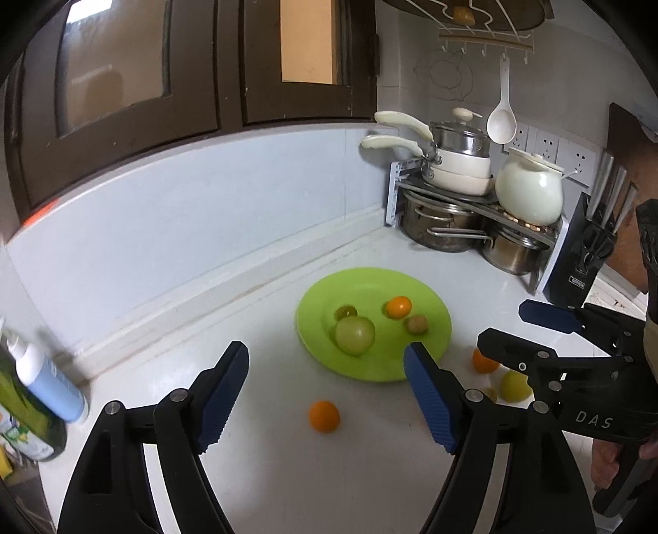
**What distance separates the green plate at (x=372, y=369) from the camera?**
That's 27.8 centimetres.

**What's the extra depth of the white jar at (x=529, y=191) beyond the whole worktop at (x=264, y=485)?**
Around 13.8 centimetres, I think.

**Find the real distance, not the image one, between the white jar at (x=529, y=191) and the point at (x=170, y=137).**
approx 59.3 centimetres

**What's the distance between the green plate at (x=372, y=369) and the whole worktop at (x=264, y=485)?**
roughly 17.9 centimetres

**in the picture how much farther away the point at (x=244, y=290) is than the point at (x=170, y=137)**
The point at (x=244, y=290) is 13.1 centimetres farther back.

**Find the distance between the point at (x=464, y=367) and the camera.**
28.5 centimetres.

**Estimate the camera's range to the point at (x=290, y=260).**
It's 45.3 centimetres away.

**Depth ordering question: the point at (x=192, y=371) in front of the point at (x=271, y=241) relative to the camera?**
yep

